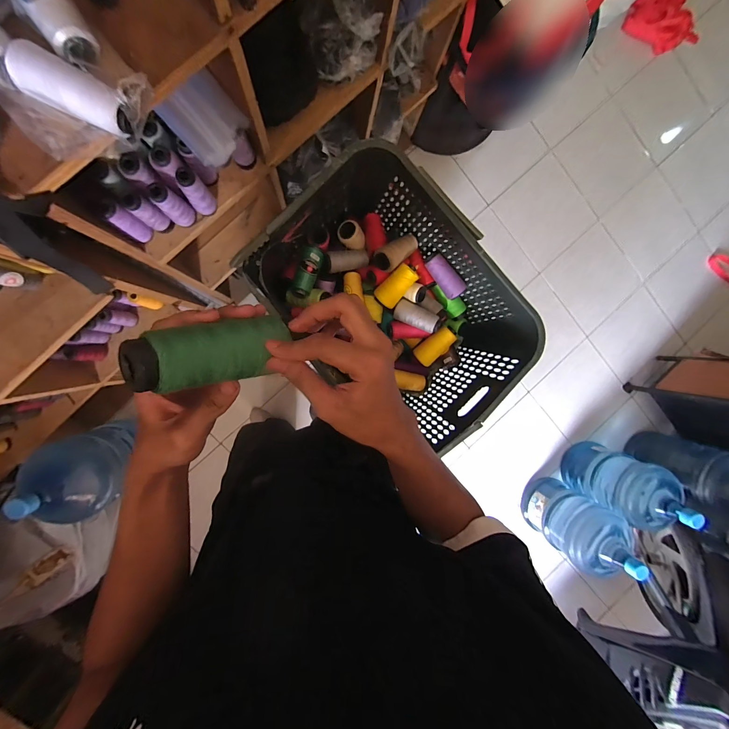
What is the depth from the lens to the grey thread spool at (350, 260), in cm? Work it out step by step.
Edges: (327, 263), (369, 259)
True size across the view ≈ 10.0 cm
Size in pixels = sqrt((369 - 327)^2 + (263 - 259)^2) = 42 px
Focal length ≈ 310 px
Depth = focal length * true size / size in pixels = 310 * 10.0 / 42 = 73.8 cm
